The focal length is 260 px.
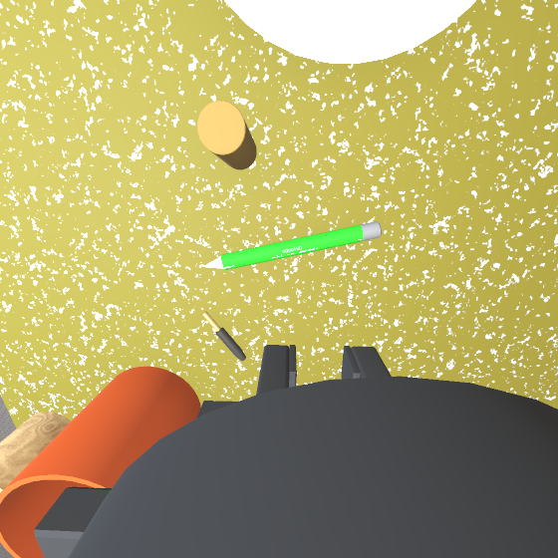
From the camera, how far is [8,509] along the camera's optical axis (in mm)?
140

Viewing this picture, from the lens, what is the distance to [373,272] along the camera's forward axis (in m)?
0.185

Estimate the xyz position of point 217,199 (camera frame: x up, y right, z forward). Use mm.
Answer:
(54, -42, 173)

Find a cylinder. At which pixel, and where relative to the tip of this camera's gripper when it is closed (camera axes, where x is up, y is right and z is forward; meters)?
(226, 135), offset (0.093, -0.037, 0.033)

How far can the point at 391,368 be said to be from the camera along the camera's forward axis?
0.676 ft

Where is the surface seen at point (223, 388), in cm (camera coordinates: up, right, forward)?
(-9.1, -4.6, 21.4)

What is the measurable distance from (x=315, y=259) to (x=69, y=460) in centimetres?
17.9

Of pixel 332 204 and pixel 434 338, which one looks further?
pixel 434 338

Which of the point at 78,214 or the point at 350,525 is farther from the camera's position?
the point at 78,214

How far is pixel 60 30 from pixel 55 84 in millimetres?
28

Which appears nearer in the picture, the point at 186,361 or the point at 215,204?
the point at 215,204

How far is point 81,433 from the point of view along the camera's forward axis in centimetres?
14.7

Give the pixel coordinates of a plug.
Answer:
(225, 338)

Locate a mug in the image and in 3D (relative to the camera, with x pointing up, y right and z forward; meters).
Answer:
[95, 448], at (-0.093, -0.100, 0.139)

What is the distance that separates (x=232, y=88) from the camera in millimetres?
156

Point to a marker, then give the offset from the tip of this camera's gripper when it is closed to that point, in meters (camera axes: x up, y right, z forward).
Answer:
(298, 246), offset (0.048, 0.000, 0.086)

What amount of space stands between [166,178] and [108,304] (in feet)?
0.347

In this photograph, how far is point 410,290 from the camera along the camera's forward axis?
0.617 ft

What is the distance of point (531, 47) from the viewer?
147 mm

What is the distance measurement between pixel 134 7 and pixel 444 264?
9.86 inches

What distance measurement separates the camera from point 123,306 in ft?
0.642
